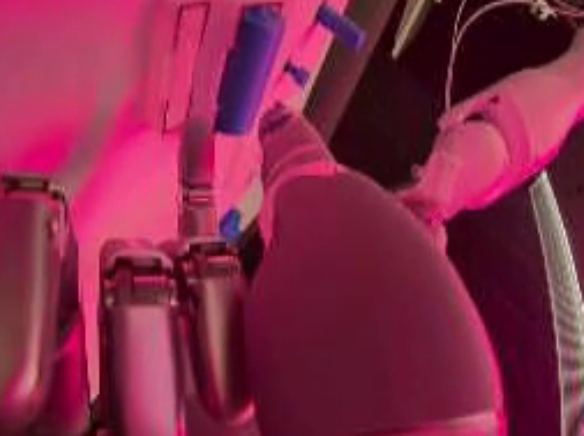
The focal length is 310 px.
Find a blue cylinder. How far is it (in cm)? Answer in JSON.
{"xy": [257, 42], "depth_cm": 13.8}
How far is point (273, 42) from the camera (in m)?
0.14
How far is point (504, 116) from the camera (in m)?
0.31
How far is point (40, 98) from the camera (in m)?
0.09
